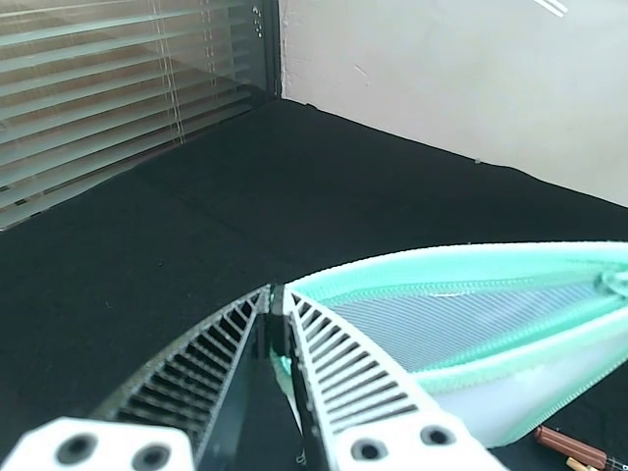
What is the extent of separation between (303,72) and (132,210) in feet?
1.413

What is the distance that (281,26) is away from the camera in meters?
0.771

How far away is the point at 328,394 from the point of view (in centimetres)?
9.2

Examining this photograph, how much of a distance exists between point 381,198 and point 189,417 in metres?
0.489

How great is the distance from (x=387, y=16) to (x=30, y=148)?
50.7 cm

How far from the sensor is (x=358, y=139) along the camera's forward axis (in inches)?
26.15

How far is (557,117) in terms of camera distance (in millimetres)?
585

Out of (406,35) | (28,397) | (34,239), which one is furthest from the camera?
(406,35)

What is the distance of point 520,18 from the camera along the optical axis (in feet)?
1.818

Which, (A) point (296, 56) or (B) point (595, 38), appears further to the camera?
(A) point (296, 56)

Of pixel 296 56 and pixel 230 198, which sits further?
pixel 296 56

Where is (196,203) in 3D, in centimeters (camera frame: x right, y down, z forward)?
(-13.9, -3.9, 52.7)

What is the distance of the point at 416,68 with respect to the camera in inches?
26.28

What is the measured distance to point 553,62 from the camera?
55.8 centimetres

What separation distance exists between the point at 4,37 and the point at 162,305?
32.6 centimetres

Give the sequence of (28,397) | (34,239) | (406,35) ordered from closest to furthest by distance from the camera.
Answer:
(28,397)
(34,239)
(406,35)

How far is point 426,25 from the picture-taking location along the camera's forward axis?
62.8 cm

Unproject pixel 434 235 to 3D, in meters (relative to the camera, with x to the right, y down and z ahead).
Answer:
(0.138, -0.001, 0.508)

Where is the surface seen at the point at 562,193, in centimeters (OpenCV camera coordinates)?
(32.0, -5.5, 57.3)

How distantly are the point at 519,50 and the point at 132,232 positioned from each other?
1.722 ft

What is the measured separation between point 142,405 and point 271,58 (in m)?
0.778

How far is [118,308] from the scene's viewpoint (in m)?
0.398

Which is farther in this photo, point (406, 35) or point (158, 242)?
point (406, 35)
